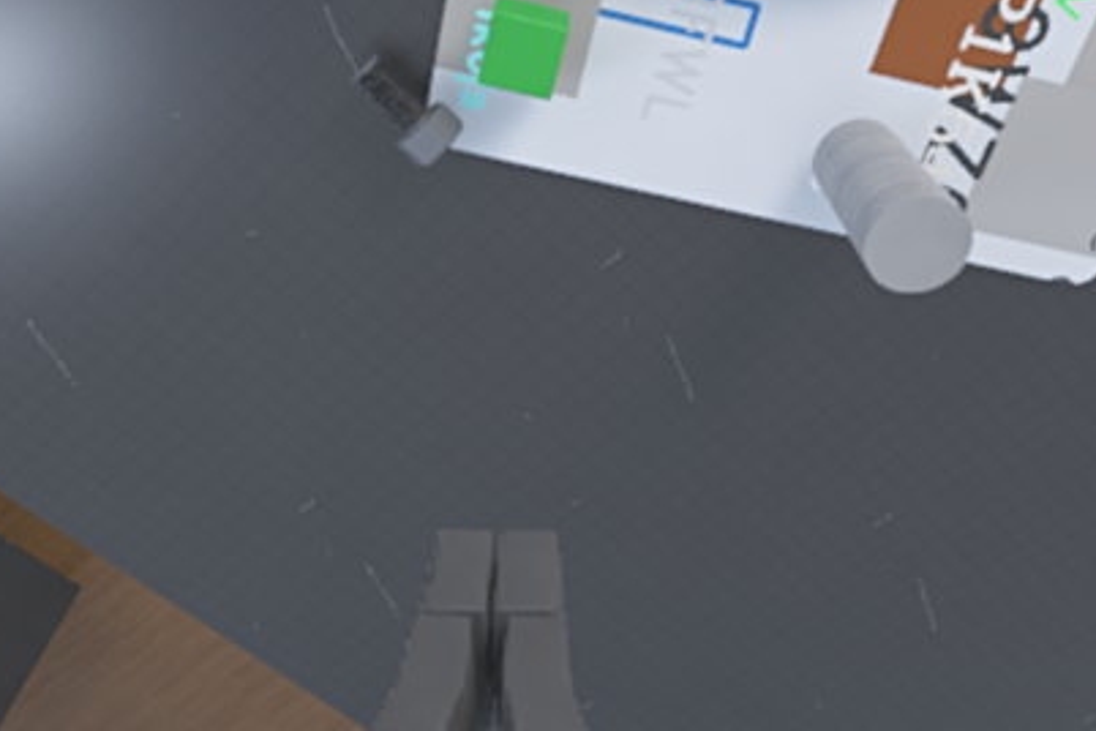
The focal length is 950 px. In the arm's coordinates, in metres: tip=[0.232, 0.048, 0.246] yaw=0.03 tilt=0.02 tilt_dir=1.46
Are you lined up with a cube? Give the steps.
Cube: pixel (524, 47)
Where the gripper would land: (542, 84)
Error right in the picture ~ -0.008 m
Error up in the picture ~ 0.015 m
Picture right, in the arm's axes = (cos(yaw), sin(yaw)) = (cos(0.03), sin(0.03)) = (1.000, 0.030)
Picture up, in the arm's axes = (-sin(yaw), cos(yaw)) = (-0.030, 1.000)
Move = error right * picture right + error up * picture up = -0.008 * (1.000, 0.030) + 0.015 * (-0.030, 1.000) = (-0.008, 0.015) m
New position = tip + move = (0.232, 0.048) + (-0.008, 0.015) = (0.224, 0.063) m
Length of the move = sqrt((-0.008)**2 + 0.015**2) = 0.017 m
Lined up (within 0.02 m)? 0.017 < 0.02, so yes
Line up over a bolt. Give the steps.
Bolt: pixel (415, 115)
Where the gripper would land: (542, 84)
Error right in the picture ~ -0.054 m
Error up in the picture ~ -0.017 m
Picture right, in the arm's axes = (cos(yaw), sin(yaw)) = (cos(0.03), sin(0.03)) = (1.000, 0.030)
Picture up, in the arm's axes = (-sin(yaw), cos(yaw)) = (-0.030, 1.000)
Move = error right * picture right + error up * picture up = -0.054 * (1.000, 0.030) + (-0.017) * (-0.030, 1.000) = (-0.053, -0.019) m
New position = tip + move = (0.232, 0.048) + (-0.053, -0.019) = (0.179, 0.029) m
Length of the move = sqrt((-0.053)**2 + (-0.019)**2) = 0.056 m
Lined up to begin with (within 0.02 m)? 0.056 >= 0.02, so no
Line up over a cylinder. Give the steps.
Cylinder: pixel (892, 205)
Where the gripper would land: (542, 84)
Error right in the picture ~ 0.128 m
Error up in the picture ~ -0.028 m
Picture right, in the arm's axes = (cos(yaw), sin(yaw)) = (cos(0.03), sin(0.03)) = (1.000, 0.030)
Picture up, in the arm's axes = (-sin(yaw), cos(yaw)) = (-0.030, 1.000)
Move = error right * picture right + error up * picture up = 0.128 * (1.000, 0.030) + (-0.028) * (-0.030, 1.000) = (0.129, -0.024) m
New position = tip + move = (0.232, 0.048) + (0.129, -0.024) = (0.361, 0.024) m
Length of the move = sqrt(0.129**2 + (-0.024)**2) = 0.131 m
Lined up to begin with (within 0.02 m)? 0.131 >= 0.02, so no
